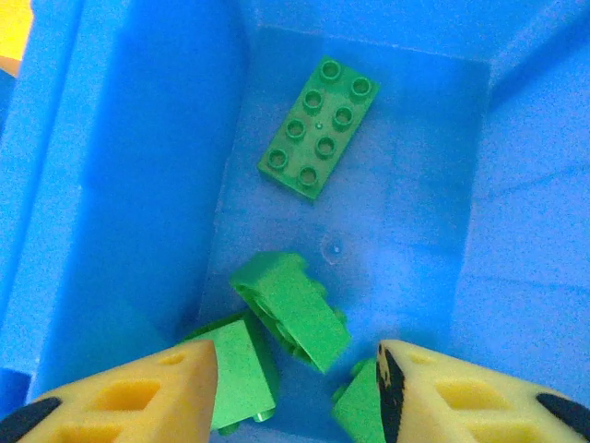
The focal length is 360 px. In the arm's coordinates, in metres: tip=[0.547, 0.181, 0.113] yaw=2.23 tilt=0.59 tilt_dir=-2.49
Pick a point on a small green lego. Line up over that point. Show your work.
Small green lego: at (286, 299)
Where the gripper would land: (295, 330)
Offset right in the image ≈ -0.003 m
Offset up in the image ≈ 0.011 m
Image right, in the arm's axes = (cos(yaw), sin(yaw)) = (cos(2.23), sin(2.23)) = (-0.612, 0.790)
Image up, in the arm's axes = (-sin(yaw), cos(yaw)) = (-0.790, -0.612)
Move = offset right × image right + offset up × image up = -0.003 × (-0.612, 0.790) + 0.011 × (-0.790, -0.612) = (-0.007, -0.009) m
Target = tip + move = (0.547, 0.181) + (-0.007, -0.009) = (0.540, 0.172) m
Distance to move = √((-0.007)² + (-0.009)²) = 0.011 m
Lined up to begin with (within 0.02 m)? 0.011 < 0.02, so yes
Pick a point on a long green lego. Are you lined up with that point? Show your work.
Long green lego: at (308, 145)
Where the gripper would land: (295, 330)
Offset right in the image ≈ 0.008 m
Offset up in the image ≈ 0.080 m
Image right, in the arm's axes = (cos(yaw), sin(yaw)) = (cos(2.23), sin(2.23)) = (-0.612, 0.790)
Image up, in the arm's axes = (-sin(yaw), cos(yaw)) = (-0.790, -0.612)
Move = offset right × image right + offset up × image up = 0.008 × (-0.612, 0.790) + 0.080 × (-0.790, -0.612) = (-0.068, -0.043) m
Target = tip + move = (0.547, 0.181) + (-0.068, -0.043) = (0.479, 0.138) m
Distance to move = √((-0.068)² + (-0.043)²) = 0.080 m
Lined up (within 0.02 m)? 0.080 ≥ 0.02, so no
